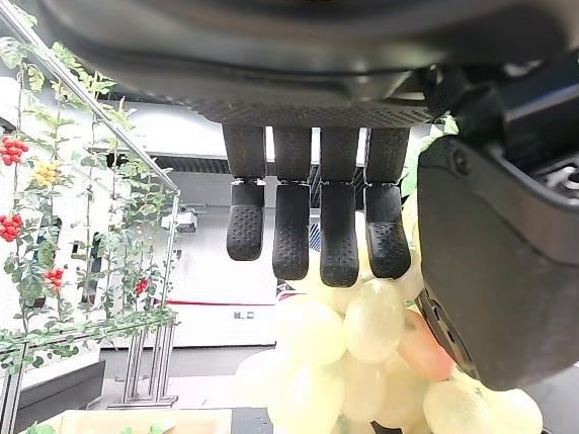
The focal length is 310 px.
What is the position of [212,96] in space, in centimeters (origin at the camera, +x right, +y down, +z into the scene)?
(-1.5, -2.4, 6.2)

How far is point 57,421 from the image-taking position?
724 mm

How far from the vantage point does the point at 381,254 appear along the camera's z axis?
119mm

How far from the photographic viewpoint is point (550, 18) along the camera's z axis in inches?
1.65

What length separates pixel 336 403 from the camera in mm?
115

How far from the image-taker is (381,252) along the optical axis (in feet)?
0.393

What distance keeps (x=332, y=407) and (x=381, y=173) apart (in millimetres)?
95

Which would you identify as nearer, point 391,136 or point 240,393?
point 391,136

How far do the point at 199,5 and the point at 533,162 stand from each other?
0.195 feet

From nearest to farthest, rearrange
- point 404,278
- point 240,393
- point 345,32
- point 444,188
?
point 345,32 < point 444,188 < point 404,278 < point 240,393

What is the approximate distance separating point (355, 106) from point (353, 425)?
122 mm

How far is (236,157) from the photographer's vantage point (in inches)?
4.98

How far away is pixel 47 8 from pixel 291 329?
0.114 meters

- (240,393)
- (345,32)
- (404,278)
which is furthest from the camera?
(240,393)

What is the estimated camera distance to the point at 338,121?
0.084m

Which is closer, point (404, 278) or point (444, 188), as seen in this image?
point (444, 188)

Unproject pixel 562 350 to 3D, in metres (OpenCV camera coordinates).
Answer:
(0.055, 0.027, 0.059)

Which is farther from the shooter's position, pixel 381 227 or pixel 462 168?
pixel 381 227

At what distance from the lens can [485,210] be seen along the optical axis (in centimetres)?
5.8

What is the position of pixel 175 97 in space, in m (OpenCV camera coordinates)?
(-0.022, -0.024, 0.062)

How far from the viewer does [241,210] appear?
0.440 feet

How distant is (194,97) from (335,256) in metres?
0.083

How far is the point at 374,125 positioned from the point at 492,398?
110 mm
